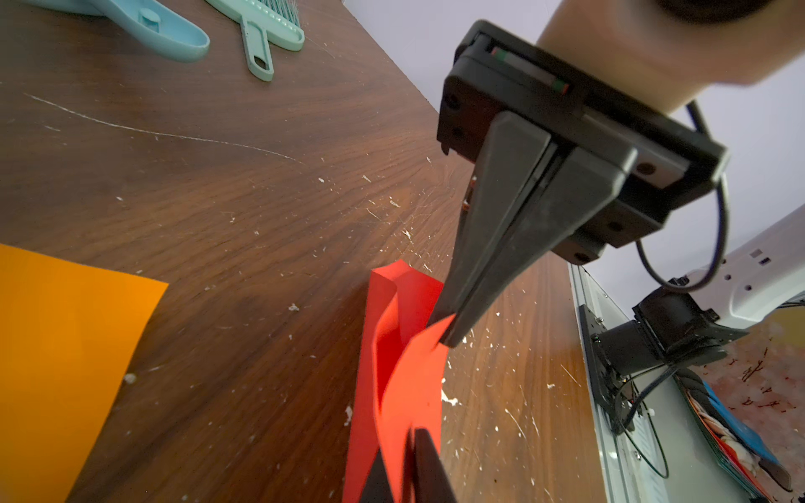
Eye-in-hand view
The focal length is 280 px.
the paper at column 76, row 311 distance from lens - 10.9 centimeters
the green hand brush at column 266, row 18 forward separation from the jaw tips along the approach axis - 32.3 centimeters
left-right and up-down from the gripper axis to the green hand brush at column 266, row 18 - 14.6 centimeters left / 18.0 centimeters up
the paper at column 76, row 311 lateral side vs the fingertips - left
